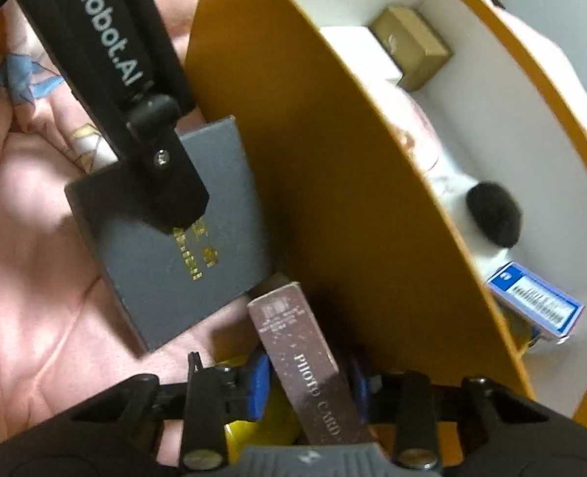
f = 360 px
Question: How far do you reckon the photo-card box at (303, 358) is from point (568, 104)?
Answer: I'd say 26.1 cm.

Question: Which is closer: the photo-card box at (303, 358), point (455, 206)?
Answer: Closer: the photo-card box at (303, 358)

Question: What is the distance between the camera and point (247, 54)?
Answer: It's roughly 15.4 cm from the lens.

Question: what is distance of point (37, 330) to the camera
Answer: Depth: 13.5 cm.

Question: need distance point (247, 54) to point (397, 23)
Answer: ~17.0 cm

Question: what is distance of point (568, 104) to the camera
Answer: Around 20.5 cm.

